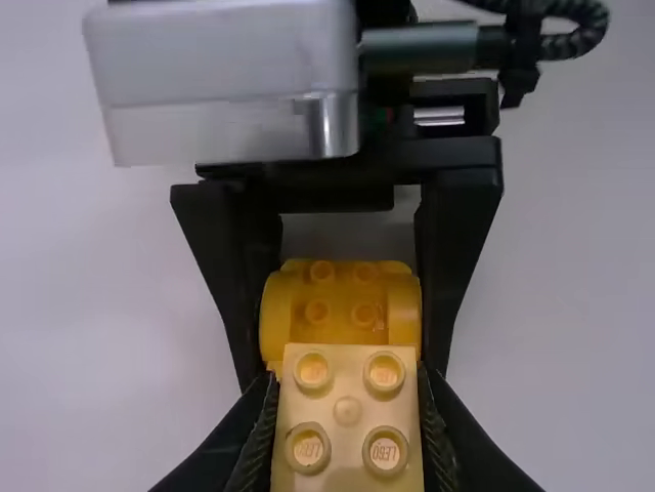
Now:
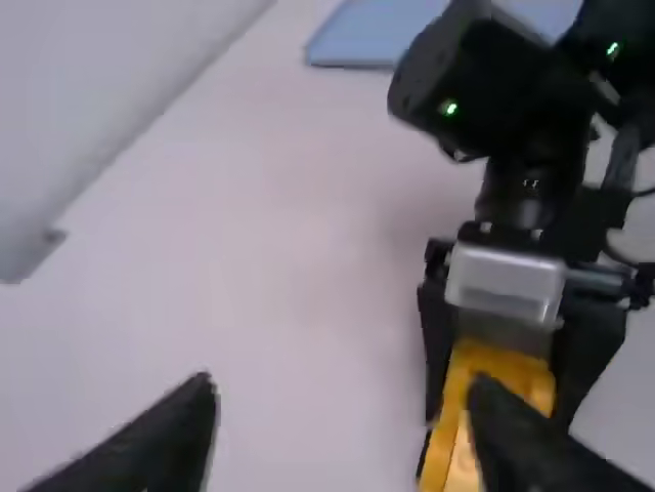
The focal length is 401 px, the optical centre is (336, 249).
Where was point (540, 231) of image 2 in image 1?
moved
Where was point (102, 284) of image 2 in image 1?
out of view
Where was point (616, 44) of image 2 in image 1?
moved
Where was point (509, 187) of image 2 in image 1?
moved
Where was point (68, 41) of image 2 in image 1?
out of view
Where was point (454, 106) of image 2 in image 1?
moved
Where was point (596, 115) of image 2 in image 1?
moved
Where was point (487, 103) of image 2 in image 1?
moved
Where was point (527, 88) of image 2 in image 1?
moved
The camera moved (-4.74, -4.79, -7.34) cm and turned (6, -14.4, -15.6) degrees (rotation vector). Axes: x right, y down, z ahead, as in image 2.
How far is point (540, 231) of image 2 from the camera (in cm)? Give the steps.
Match in image 1: it moved, so can't triangulate
Depth ≈ 17.2 cm
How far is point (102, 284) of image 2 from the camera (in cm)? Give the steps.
Match in image 1: out of view, so can't triangulate
Depth ≈ 34.3 cm
